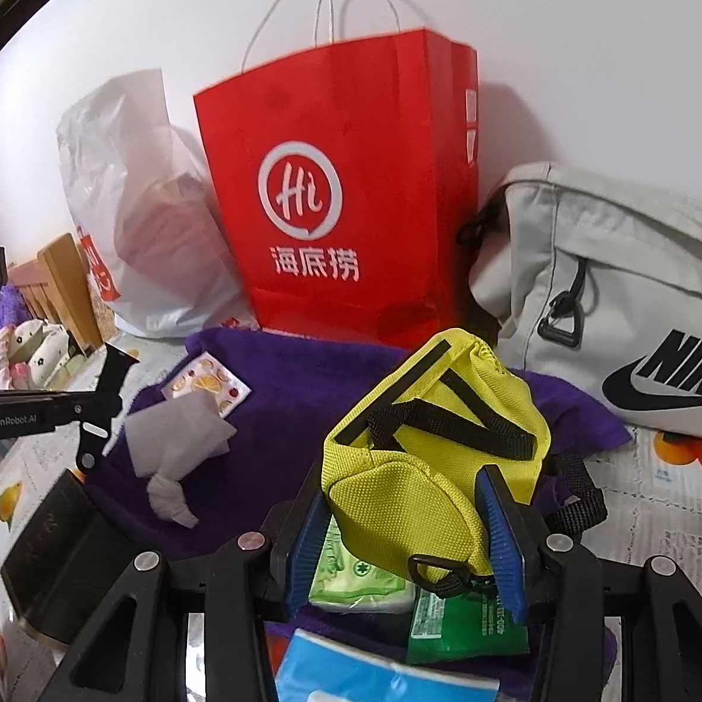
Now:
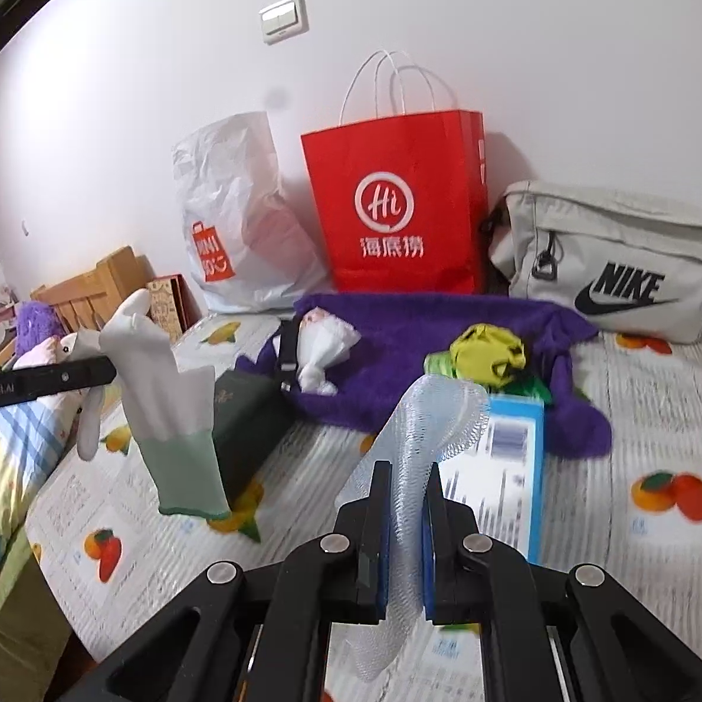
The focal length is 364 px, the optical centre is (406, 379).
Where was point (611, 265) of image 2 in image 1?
[678, 334]
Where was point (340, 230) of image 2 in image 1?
[244, 233]
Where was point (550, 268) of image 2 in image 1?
[572, 323]
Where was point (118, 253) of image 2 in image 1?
[57, 242]
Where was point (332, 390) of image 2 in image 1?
[189, 518]
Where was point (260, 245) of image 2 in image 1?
[141, 258]
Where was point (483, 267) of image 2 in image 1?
[459, 302]
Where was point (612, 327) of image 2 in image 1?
[652, 425]
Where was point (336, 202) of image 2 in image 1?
[237, 191]
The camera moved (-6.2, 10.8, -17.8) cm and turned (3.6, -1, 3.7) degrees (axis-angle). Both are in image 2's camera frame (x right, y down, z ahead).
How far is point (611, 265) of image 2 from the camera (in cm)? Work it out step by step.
Same point in image 1: (678, 334)
Lens distortion: too large to triangulate
Depth by eye: about 37.4 cm
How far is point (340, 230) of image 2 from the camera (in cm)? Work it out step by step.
Same point in image 1: (244, 233)
Lens distortion: too large to triangulate
Depth by eye: about 49.8 cm
